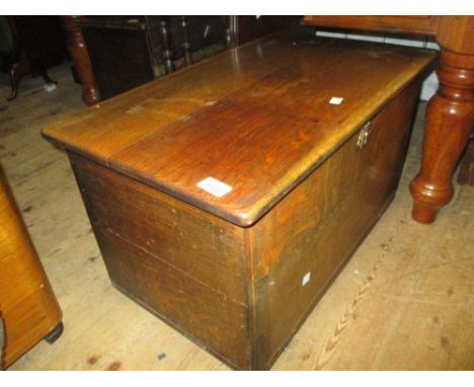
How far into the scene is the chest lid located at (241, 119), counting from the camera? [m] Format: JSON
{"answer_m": 1.38}

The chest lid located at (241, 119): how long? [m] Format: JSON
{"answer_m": 0.87}

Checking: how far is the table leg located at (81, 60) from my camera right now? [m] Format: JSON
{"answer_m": 2.62}

